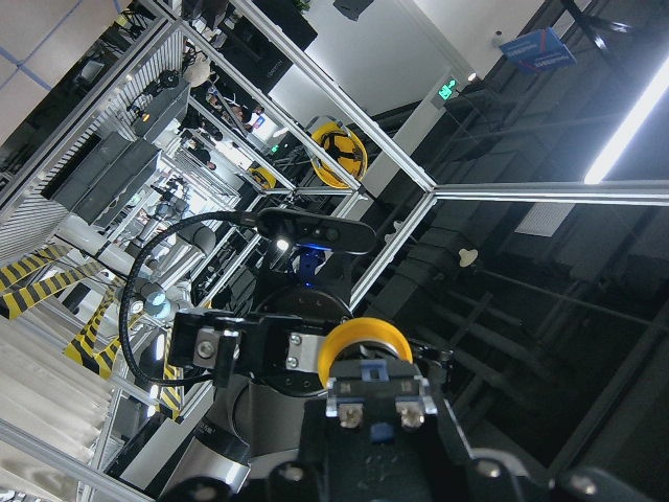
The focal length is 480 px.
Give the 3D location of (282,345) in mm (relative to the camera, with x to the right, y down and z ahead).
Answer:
(-28, 48, 249)

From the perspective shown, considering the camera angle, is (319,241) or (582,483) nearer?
(582,483)

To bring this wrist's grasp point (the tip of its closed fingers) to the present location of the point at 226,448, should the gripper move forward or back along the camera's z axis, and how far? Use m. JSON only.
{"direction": "forward", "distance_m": 0.316}

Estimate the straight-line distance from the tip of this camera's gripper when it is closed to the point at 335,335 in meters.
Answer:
0.05

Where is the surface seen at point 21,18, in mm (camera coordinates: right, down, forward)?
(-506, -376, 771)

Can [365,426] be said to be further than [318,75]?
No

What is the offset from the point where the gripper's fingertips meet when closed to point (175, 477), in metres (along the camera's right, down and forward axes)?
(-0.179, 0.173, 0.337)

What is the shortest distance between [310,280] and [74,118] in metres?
1.38

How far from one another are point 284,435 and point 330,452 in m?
0.26

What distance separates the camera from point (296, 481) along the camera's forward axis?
4.25 inches

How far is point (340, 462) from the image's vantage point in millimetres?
128

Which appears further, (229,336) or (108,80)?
(108,80)

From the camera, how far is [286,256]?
338 millimetres

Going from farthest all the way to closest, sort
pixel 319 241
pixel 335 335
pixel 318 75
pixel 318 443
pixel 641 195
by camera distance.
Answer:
pixel 318 75 → pixel 641 195 → pixel 319 241 → pixel 335 335 → pixel 318 443

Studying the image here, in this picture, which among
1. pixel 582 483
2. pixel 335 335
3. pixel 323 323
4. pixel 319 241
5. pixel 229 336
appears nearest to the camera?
pixel 582 483

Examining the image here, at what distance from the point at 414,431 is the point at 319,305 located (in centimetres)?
18.5

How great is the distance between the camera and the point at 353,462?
12.8 cm

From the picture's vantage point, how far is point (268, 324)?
0.25 meters

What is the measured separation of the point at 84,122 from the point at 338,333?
149.5 centimetres

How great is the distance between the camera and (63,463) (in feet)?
3.34

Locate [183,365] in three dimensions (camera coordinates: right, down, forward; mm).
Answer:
(-77, 56, 241)

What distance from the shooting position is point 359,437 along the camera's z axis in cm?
13.2

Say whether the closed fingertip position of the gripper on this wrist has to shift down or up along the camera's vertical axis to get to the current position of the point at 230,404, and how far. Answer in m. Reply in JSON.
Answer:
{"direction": "down", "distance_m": 0.089}

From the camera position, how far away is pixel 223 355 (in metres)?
0.23

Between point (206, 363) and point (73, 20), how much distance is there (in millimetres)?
954

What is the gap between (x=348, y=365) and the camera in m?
0.16

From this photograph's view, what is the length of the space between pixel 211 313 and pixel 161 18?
151.0 centimetres
